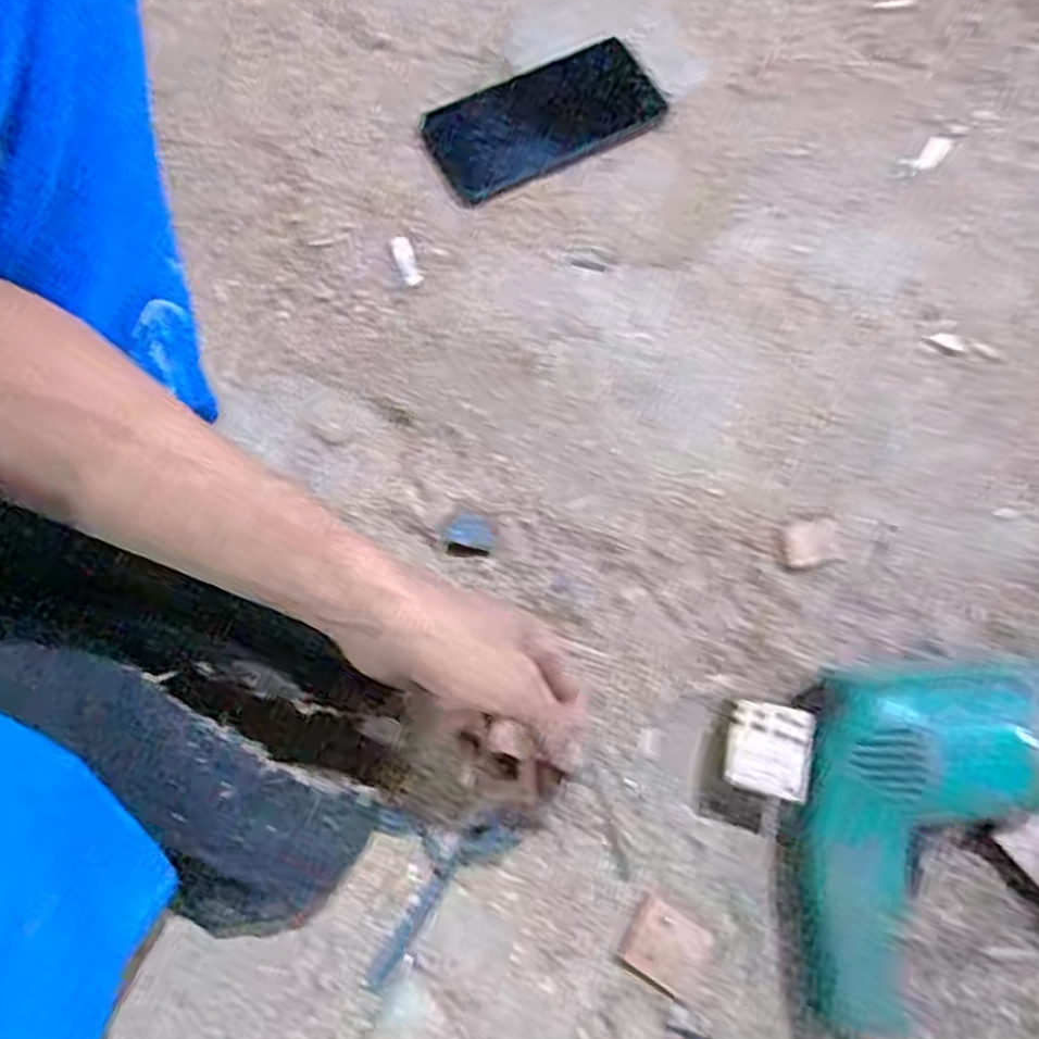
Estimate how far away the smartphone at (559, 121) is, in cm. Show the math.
Edge pixels: (436, 167), (650, 78)
True size parallel to the image plane ≈ 16.5 cm
Apparent size = √((650 − 436)² + (167 − 78)²) = 232 px
Focal length ≈ 830 px
Depth = focal length × true size / apparent size = 830 × 16.5 / 232 = 59.0 cm
